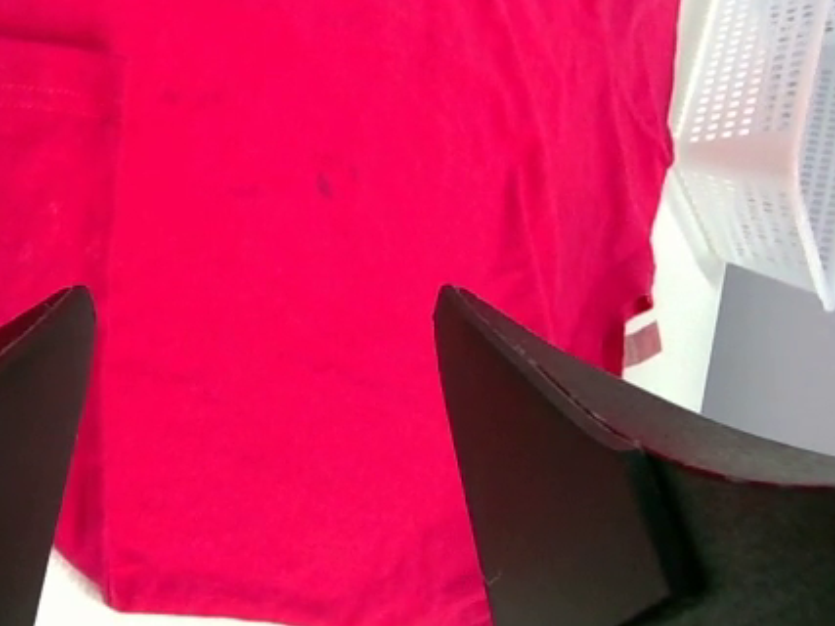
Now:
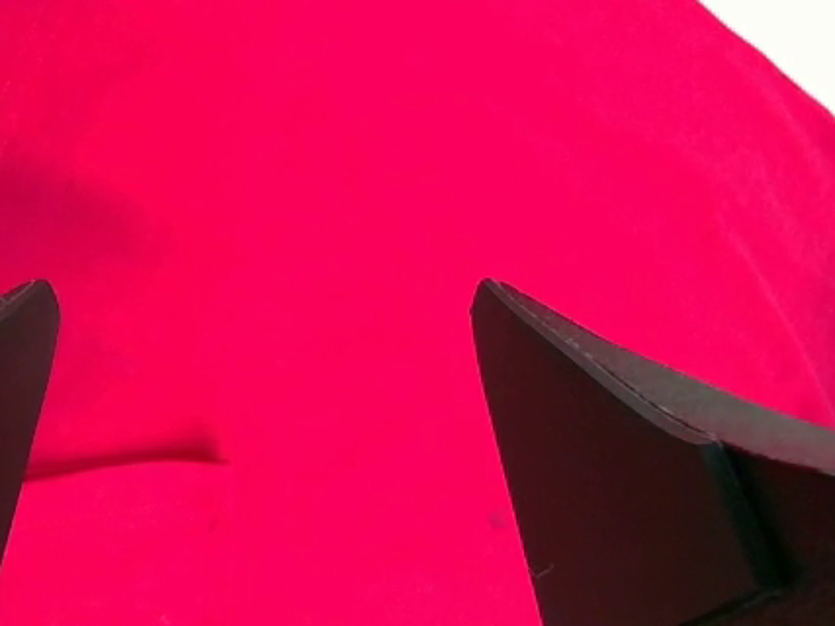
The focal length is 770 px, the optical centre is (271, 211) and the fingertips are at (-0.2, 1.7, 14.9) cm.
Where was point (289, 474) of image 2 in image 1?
[168, 89]
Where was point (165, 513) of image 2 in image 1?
[58, 95]
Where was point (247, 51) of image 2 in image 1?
out of view
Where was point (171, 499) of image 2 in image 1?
[64, 83]
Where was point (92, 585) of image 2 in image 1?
out of view
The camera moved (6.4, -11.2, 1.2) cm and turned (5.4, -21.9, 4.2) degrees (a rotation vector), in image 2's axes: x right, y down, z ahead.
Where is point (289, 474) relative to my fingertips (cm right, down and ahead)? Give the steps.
Same point in image 1: (168, 89)
Lens distortion: small
Corrected for the turn = (168, 89) rotated by (-5.4, 21.9, -4.2) degrees = (460, 158)
Parallax in y = 158 - 474 = -316 px
Pixels from centre = 158 - 211 = -53 px
Depth = (focal length · move down - pixels from centre · move ahead) / parallax = (770 · (-11.2) - (-53) · 1.2) / (-316) = (-8624 - (-63.6)) / (-316) = -8560.4 / (-316) = 27.1 cm
Right of the camera = (x - centre x) · depth / focal length = (289 - 271) · 27.1 / 770 = 0.6 cm
Down from the camera = (y - centre y) · depth / focal length = (474 - 211) · 27.1 / 770 = 9.3 cm
Offset = (right, down, depth) - fingertips = (0.6, 9.3, 27.1) - (-0.2, 1.7, 14.9) = (0.8, 7.6, 12.2) cm
Is that point where the fingertips would close? no
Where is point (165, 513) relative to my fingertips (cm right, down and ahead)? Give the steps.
Same point in image 1: (58, 95)
Lens distortion: small
Corrected for the turn = (58, 95) rotated by (-5.4, 21.9, -4.2) degrees = (353, 176)
Parallax in y = 176 - 513 = -337 px
Pixels from centre = 176 - 211 = -35 px
Depth = (focal length · move down - pixels from centre · move ahead) / parallax = (770 · (-11.2) - (-35) · 1.2) / (-337) = (-8624 - (-42)) / (-337) = -8582 / (-337) = 25.5 cm
Right of the camera = (x - centre x) · depth / focal length = (165 - 271) · 25.5 / 770 = -3.5 cm
Down from the camera = (y - centre y) · depth / focal length = (513 - 211) · 25.5 / 770 = 10.0 cm
Offset = (right, down, depth) - fingertips = (-3.5, 10.0, 25.5) - (-0.2, 1.7, 14.9) = (-3.3, 8.3, 10.6) cm
Is that point where the fingertips would close? no
